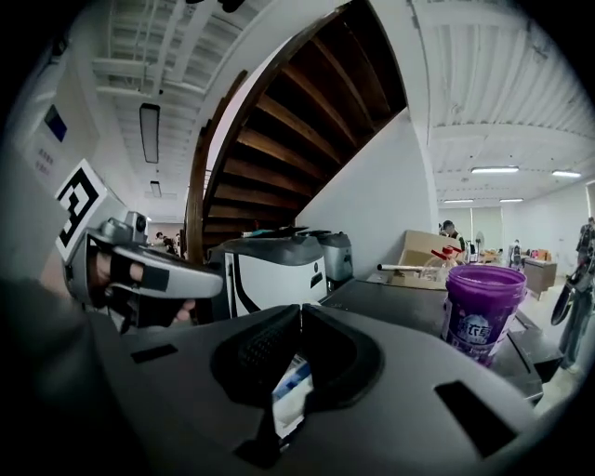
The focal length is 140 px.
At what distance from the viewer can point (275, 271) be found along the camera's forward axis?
0.566 meters

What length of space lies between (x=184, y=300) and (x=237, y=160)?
1.285 m

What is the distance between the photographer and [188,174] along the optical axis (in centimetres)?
257.3

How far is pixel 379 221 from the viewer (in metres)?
1.414

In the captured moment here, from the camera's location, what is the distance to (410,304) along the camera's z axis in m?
0.379

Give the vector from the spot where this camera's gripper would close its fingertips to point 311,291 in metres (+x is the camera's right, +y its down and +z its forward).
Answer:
(0.059, 0.219, 0.560)

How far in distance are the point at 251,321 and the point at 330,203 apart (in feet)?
5.867

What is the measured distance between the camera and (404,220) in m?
1.257

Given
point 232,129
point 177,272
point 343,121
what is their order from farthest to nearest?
point 343,121, point 232,129, point 177,272

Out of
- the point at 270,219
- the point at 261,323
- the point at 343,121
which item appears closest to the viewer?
the point at 261,323

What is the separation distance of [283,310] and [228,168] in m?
1.263

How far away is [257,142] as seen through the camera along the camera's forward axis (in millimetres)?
972

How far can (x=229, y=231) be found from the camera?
1689 millimetres

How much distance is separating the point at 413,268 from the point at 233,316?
43.94 inches

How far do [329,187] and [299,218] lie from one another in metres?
0.623

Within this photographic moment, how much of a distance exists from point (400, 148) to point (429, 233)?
95.3 cm

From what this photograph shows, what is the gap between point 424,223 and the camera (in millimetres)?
1142

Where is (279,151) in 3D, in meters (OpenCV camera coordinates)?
(-0.198, -0.767, 1.141)

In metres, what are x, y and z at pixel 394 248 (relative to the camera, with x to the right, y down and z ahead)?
(0.989, 0.130, 1.332)

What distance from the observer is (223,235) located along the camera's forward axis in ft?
5.725

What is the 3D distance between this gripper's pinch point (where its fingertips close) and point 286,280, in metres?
0.487

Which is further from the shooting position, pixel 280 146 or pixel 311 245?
pixel 280 146

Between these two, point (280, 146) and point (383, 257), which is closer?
point (280, 146)

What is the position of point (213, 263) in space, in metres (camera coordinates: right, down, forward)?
(-0.492, 0.152, 0.705)

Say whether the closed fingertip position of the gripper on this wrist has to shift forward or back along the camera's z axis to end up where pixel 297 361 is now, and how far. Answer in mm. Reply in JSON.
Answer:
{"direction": "forward", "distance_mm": 167}

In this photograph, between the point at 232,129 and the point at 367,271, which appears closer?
the point at 232,129

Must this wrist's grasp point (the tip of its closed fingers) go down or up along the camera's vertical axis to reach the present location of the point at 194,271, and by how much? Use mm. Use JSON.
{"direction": "up", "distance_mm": 22}
